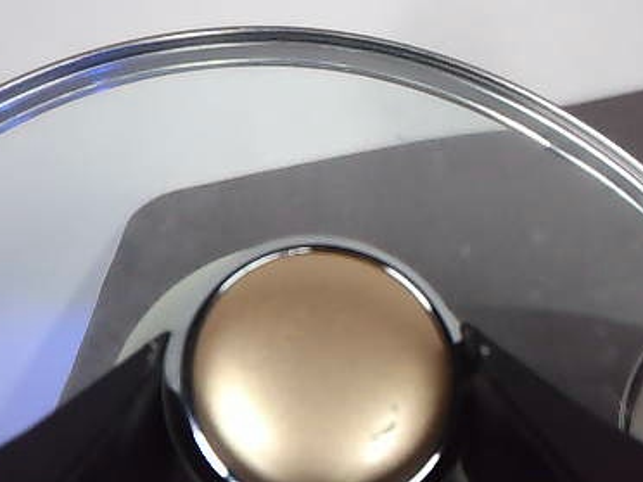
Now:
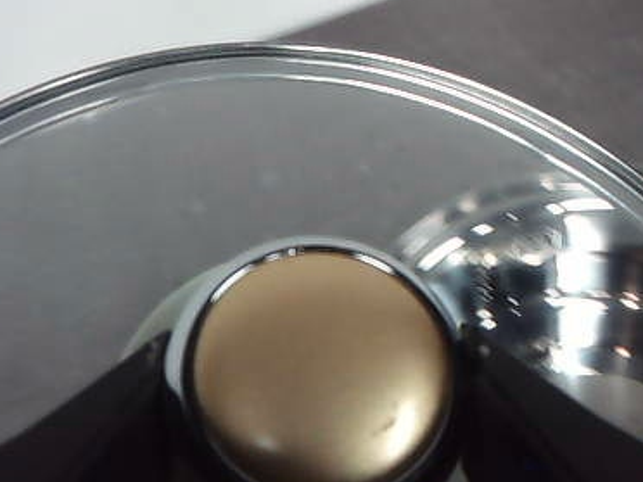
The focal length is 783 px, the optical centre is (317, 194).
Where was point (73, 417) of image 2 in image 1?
on the gripper
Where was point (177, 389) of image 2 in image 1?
on the gripper
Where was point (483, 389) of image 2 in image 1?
on the gripper
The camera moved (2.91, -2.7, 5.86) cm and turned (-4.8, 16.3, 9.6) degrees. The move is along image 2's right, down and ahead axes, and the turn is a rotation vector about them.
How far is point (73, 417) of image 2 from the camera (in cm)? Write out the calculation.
Match in image 1: it moves with the camera, so can't triangulate
Depth ≈ 9.8 cm
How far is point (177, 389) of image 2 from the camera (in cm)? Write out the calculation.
Match in image 1: it moves with the camera, so can't triangulate
Depth ≈ 10.5 cm
